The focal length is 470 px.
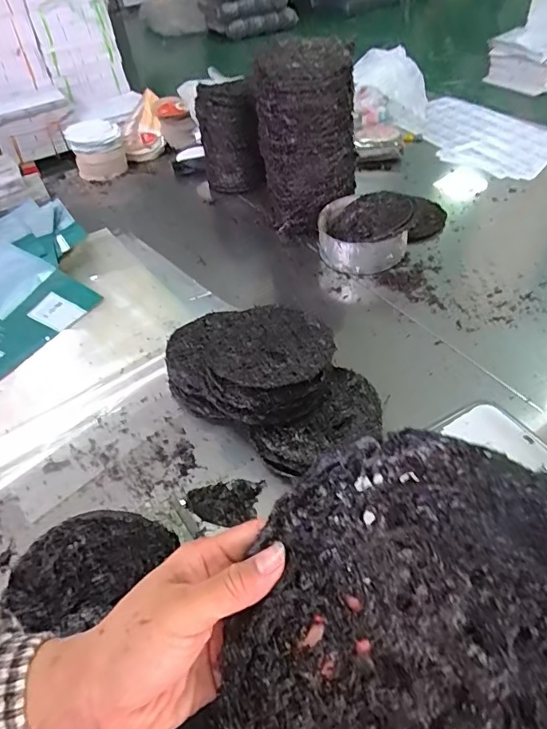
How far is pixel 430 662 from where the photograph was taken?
22.5 centimetres

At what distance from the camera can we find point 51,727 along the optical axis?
0.23 meters

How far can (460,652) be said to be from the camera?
225mm

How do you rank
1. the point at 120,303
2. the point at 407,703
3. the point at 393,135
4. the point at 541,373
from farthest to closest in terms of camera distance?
the point at 393,135 → the point at 120,303 → the point at 541,373 → the point at 407,703

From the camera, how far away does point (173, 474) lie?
30.16 inches

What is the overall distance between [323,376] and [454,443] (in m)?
0.49

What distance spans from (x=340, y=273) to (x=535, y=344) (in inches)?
16.73

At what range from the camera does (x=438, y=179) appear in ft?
4.37

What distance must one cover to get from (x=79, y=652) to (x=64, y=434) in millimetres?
655

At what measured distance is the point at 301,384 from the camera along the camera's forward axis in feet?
2.34

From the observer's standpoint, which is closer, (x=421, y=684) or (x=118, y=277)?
(x=421, y=684)

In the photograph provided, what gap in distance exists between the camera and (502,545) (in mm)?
230

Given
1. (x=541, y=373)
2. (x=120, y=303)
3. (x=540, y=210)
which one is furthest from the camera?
(x=540, y=210)

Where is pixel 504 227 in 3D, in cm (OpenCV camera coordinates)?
(56.2, -33.3, 115.6)

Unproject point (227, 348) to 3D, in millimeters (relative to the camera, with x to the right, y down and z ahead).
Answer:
(-76, -27, 784)

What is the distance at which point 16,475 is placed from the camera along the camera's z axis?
2.548ft

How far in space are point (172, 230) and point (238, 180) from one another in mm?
244

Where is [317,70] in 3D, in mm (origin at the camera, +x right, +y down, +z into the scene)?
(91, -603, 974)

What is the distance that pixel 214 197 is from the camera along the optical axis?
143.0 cm

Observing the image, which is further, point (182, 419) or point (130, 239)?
point (130, 239)

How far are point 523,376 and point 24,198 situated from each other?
4.515 ft

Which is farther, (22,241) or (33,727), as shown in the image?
(22,241)

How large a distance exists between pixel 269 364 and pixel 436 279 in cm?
49.8
